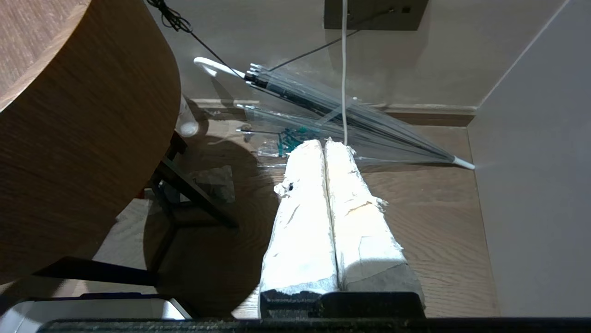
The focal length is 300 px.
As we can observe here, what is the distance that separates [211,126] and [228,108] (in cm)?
7.5

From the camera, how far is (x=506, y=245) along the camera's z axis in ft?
2.03

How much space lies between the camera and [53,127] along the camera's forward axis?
21.4cm

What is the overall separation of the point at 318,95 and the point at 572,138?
44.8 cm

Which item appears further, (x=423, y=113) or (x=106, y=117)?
(x=423, y=113)

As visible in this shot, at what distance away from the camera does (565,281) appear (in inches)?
18.28

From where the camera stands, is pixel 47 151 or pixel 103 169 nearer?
pixel 47 151

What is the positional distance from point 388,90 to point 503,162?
11.70 inches

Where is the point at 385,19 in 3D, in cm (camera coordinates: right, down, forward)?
(16.2, -26.7, 53.3)

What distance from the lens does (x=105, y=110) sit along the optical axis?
252mm

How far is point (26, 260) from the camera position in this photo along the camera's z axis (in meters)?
0.27

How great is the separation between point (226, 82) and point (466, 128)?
2.133 ft

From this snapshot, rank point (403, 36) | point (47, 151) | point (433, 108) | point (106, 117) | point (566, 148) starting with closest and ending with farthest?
1. point (47, 151)
2. point (106, 117)
3. point (566, 148)
4. point (403, 36)
5. point (433, 108)

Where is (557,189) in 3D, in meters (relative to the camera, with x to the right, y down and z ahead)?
(0.431, 0.035, 0.485)

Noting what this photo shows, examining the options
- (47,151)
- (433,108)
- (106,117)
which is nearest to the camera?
(47,151)

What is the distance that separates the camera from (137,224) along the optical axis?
752mm

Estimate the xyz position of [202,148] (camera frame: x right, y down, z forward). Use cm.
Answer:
(-25.8, -5.6, 82.9)

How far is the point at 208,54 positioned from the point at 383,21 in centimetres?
36.4

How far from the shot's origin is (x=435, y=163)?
773 millimetres

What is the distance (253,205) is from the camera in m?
0.76

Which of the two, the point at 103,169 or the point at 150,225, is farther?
the point at 150,225

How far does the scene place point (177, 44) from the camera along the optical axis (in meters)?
0.62

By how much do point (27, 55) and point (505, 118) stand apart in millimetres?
770
